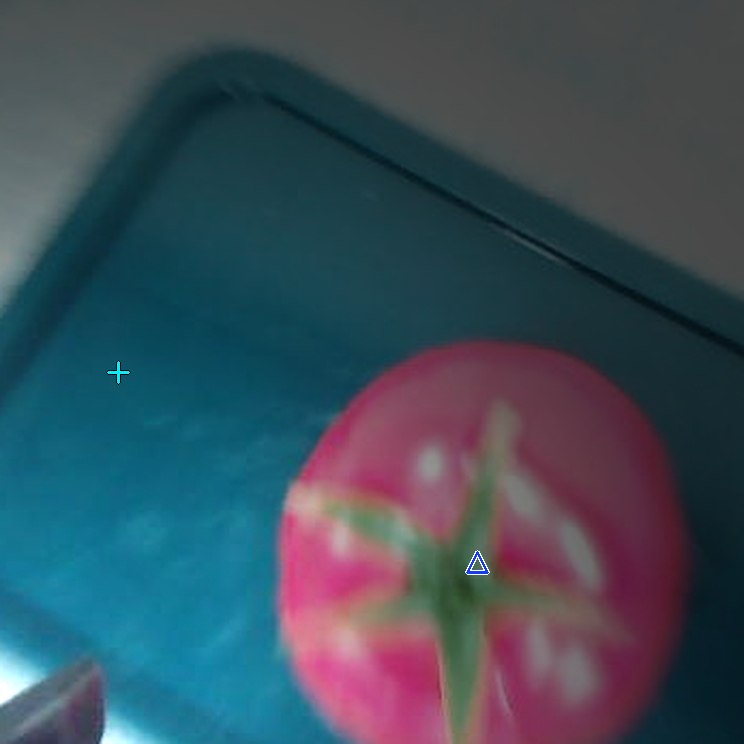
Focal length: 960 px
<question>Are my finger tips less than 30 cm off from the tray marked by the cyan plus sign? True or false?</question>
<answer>true</answer>
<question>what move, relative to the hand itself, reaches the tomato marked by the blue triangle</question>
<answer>0.6 cm right, 0.1 cm up, 3.3 cm forward</answer>
